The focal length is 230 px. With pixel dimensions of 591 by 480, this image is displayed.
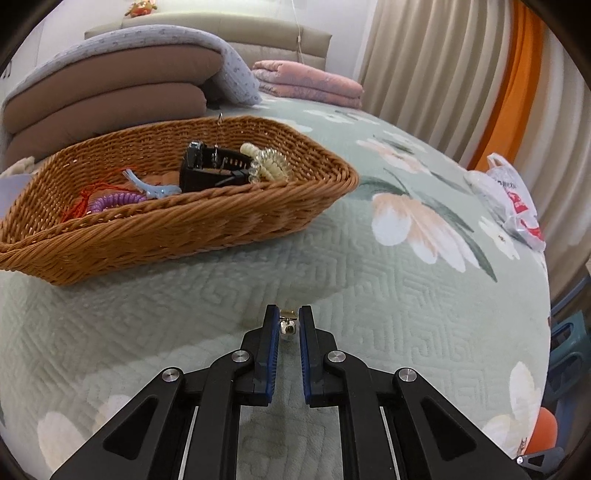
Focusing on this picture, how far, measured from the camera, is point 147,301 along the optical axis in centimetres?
12.4

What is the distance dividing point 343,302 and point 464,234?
0.272m

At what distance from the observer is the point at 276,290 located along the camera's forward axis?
0.504 ft

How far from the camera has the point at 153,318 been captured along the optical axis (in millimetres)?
117

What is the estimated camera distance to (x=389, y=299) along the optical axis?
0.164m

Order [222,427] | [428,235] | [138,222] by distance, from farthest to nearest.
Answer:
[428,235], [138,222], [222,427]

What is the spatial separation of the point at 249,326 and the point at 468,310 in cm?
20.5

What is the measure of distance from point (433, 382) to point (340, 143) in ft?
1.540

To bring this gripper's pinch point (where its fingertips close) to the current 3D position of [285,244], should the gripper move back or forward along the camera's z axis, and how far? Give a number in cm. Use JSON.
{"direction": "forward", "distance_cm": 5.7}

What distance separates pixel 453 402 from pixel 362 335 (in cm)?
9.2

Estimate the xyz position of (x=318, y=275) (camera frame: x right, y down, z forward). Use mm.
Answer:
(21, 17, 170)

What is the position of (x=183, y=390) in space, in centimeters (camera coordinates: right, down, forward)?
(-3.7, 4.7, 6.2)

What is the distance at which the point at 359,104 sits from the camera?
1225mm

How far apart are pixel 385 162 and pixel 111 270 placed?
484 millimetres

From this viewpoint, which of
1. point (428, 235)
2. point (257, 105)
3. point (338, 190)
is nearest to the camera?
point (338, 190)

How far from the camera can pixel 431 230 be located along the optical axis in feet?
0.844

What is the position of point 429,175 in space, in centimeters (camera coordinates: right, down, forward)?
(33.4, -18.7, 45.5)

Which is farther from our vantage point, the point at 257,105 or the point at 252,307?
the point at 257,105

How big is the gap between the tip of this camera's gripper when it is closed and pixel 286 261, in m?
0.052

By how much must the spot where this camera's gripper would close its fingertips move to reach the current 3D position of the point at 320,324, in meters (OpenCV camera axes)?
(0.019, 0.011, 0.009)

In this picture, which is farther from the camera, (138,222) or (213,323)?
(213,323)

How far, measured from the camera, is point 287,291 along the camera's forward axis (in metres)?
0.154

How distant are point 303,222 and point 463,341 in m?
0.174

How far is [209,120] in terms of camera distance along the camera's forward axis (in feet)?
0.731

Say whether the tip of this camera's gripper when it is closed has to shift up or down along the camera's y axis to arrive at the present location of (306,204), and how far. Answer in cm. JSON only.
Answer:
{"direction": "up", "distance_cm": 6.7}

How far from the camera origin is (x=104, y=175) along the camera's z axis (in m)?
0.181

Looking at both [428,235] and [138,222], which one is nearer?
[138,222]
